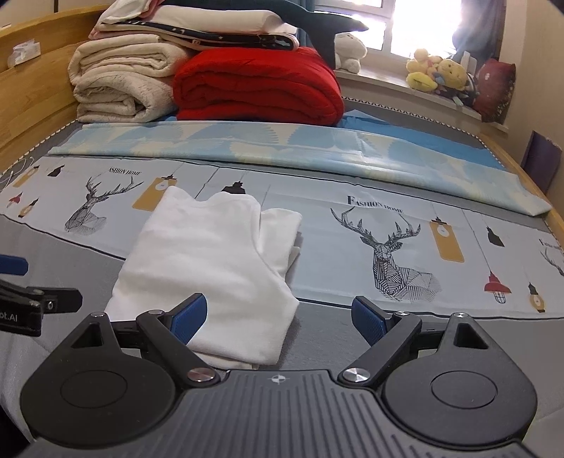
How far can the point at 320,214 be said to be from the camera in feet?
1.612

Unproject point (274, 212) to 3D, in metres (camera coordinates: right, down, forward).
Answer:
(-0.008, -0.037, 0.410)

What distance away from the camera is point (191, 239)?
1.173ft

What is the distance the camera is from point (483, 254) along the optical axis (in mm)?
432

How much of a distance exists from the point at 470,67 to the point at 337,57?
958 millimetres

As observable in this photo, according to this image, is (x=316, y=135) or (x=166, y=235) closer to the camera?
(x=166, y=235)

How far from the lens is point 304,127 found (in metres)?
0.770

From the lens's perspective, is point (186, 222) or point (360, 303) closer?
point (360, 303)

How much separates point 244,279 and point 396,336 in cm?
25.2

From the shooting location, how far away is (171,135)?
744 millimetres

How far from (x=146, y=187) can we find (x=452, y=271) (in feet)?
2.135

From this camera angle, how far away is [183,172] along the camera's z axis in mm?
582

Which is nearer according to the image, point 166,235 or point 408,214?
point 166,235

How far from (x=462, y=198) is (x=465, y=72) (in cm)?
97.2

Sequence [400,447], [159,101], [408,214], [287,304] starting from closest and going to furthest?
[400,447] → [287,304] → [408,214] → [159,101]

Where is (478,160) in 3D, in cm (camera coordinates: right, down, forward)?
(80.6, -31.1, 81.0)

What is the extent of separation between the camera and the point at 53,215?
1.472ft

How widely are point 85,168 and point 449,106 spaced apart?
1.562 metres

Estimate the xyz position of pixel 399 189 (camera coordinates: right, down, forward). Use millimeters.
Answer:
(290, -113, 580)

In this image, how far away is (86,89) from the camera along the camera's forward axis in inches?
30.03

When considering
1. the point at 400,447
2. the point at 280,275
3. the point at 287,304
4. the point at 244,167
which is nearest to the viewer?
the point at 400,447

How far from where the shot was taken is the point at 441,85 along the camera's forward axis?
1023 mm

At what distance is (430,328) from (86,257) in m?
0.491
